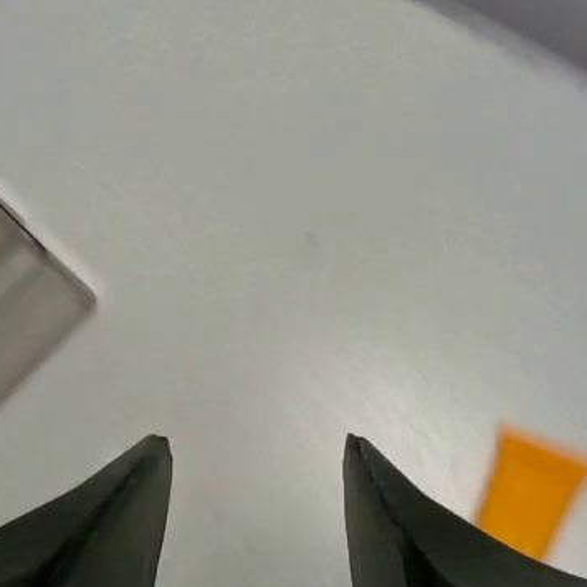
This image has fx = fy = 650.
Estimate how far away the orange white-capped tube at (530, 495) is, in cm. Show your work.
Actual size ~ 3.8 cm
Edge pixels: (488, 479), (568, 510)
Size in pixels = sqrt((568 - 488)**2 + (510 - 479)**2) = 86 px
Depth = focal length * actual size / size in pixels = 650 * 3.8 / 86 = 28.7 cm
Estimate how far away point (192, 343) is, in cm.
37.9
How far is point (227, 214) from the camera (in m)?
0.401
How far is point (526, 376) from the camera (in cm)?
33.5
